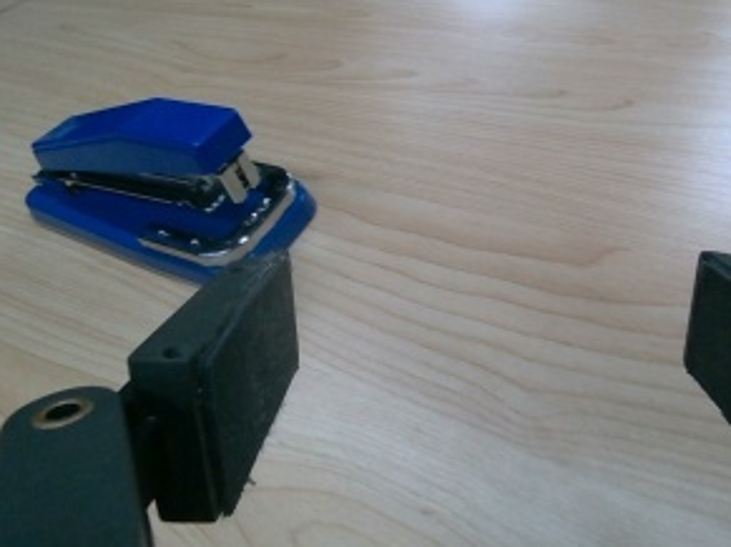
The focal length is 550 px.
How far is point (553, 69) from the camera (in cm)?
29.0
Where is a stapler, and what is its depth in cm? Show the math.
Position in the image: (151, 186)
Edge pixels: (43, 138), (305, 226)
Span in pixels = √((305 − 43)² + (226 − 138)²) = 276 px
Physical span ≈ 11.8 cm
Depth = focal length × physical span / span in pixels = 550 × 11.8 / 276 = 23.5 cm
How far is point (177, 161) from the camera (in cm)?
18.5
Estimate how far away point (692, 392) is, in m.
0.160
